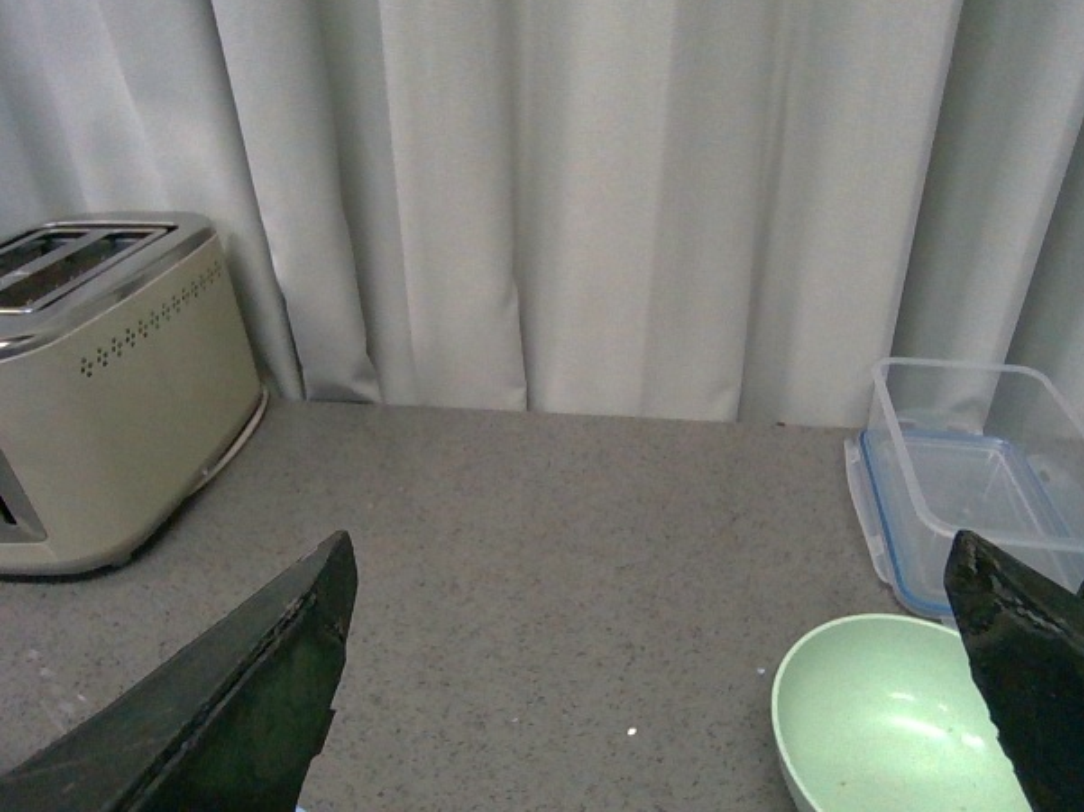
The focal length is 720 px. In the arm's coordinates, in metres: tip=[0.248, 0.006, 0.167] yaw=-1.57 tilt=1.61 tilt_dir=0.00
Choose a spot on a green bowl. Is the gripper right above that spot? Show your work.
Green bowl: pixel (884, 726)
Going straight down, the gripper lands: below the image
Offset right in the image: about 0.146 m
Offset up in the image: about 0.172 m
Image right, in the arm's axes = (cos(yaw), sin(yaw)) = (cos(-1.57), sin(-1.57)) = (0.001, -1.000)
Image up, in the arm's axes = (-sin(yaw), cos(yaw)) = (1.000, 0.001)
Move = offset right * image right + offset up * image up = 0.146 * (0.001, -1.000) + 0.172 * (1.000, 0.001) = (0.172, -0.146) m
Target = tip + move = (0.248, 0.006) + (0.172, -0.146) = (0.420, -0.140) m
Length of the move = sqrt(0.172^2 + (-0.146)^2) = 0.226 m
Lined up (within 0.02 m)? 0.226 >= 0.02, so no
